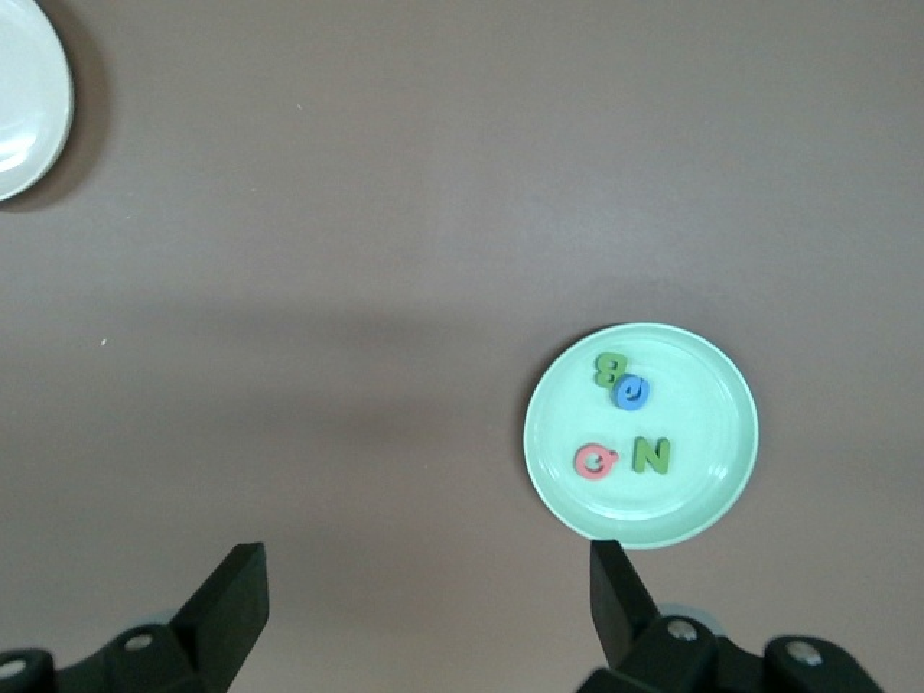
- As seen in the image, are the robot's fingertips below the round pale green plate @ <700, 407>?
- Yes.
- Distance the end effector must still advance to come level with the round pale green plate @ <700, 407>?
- 32.2 cm more.
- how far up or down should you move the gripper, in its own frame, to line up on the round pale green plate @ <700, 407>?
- For the arm to point straight at the round pale green plate @ <700, 407>, its up/down shift in the gripper's own frame is 3.0 cm down.
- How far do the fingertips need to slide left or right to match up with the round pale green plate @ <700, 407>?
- 22.1 cm right to line up with the round pale green plate @ <700, 407>.
